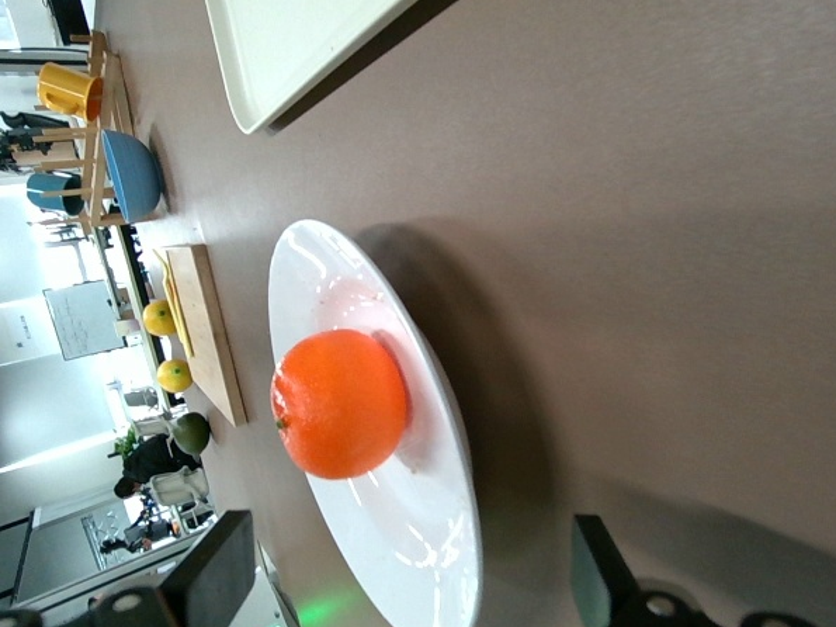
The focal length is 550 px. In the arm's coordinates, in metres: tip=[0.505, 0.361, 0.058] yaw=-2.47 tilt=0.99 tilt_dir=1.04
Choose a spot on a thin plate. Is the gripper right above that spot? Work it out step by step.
Thin plate: at (283, 38)
Going straight down, the gripper lands at: (560, 453)
Offset right in the picture ≈ -0.231 m
Offset up in the picture ≈ 0.148 m
Picture right, in the arm's axes = (cos(yaw), sin(yaw)) = (cos(-2.47), sin(-2.47)) = (-0.783, -0.622)
Picture up, in the arm's axes = (-sin(yaw), cos(yaw)) = (0.622, -0.783)
Move = offset right · picture right + offset up · picture up = -0.231 · (-0.783, -0.622) + 0.148 · (0.622, -0.783) = (0.273, 0.028) m
Goal = tip + move = (0.505, 0.361) + (0.273, 0.028) = (0.778, 0.389) m
Distance to move = √(0.273² + 0.028²) = 0.274 m
Lined up (within 0.02 m)? 0.274 ≥ 0.02, so no
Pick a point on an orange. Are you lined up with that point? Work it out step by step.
Orange: at (339, 390)
Going straight down, the gripper lands at: (560, 453)
Offset right in the picture ≈ -0.100 m
Offset up in the picture ≈ -0.006 m (measured parallel to the ground, though from here the point appears above the landing spot)
Picture right, in the arm's axes = (cos(yaw), sin(yaw)) = (cos(-2.47), sin(-2.47)) = (-0.783, -0.622)
Picture up, in the arm's axes = (-sin(yaw), cos(yaw)) = (0.622, -0.783)
Move = offset right · picture right + offset up · picture up = -0.100 · (-0.783, -0.622) + (-0.006) · (0.622, -0.783) = (0.075, 0.067) m
Goal = tip + move = (0.505, 0.361) + (0.075, 0.067) = (0.580, 0.428) m
Distance to move = √(0.075² + 0.067²) = 0.101 m
Lined up (within 0.02 m)? 0.101 ≥ 0.02, so no
